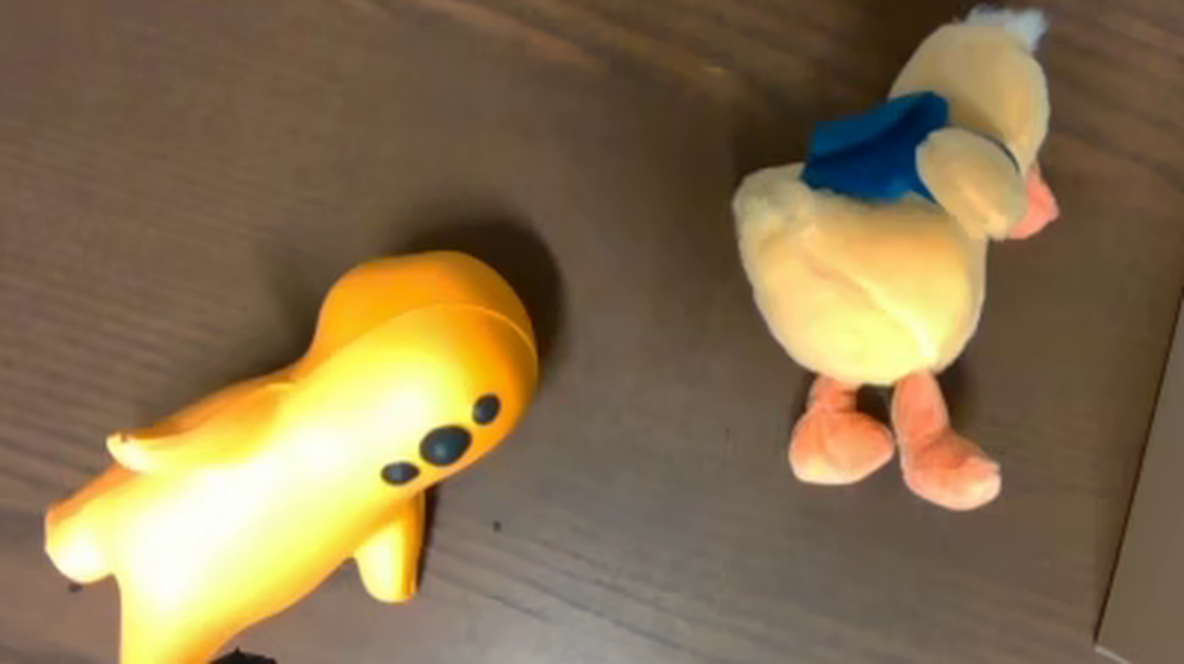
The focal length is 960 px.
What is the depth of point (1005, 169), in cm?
24.7
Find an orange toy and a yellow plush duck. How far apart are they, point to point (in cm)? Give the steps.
Orange toy: at (270, 485), depth ≈ 24.7 cm
Yellow plush duck: at (869, 225), depth ≈ 25.7 cm
Gap across the image ≈ 17.1 cm
Depth gap = 25.7 − 24.7 = 1.0 cm
Straight-line distance = √(gap across the image² + depth gap²) = √(17.1² + 1.0²) = 17.1 cm
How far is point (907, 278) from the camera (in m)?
0.256
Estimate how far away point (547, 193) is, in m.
0.317
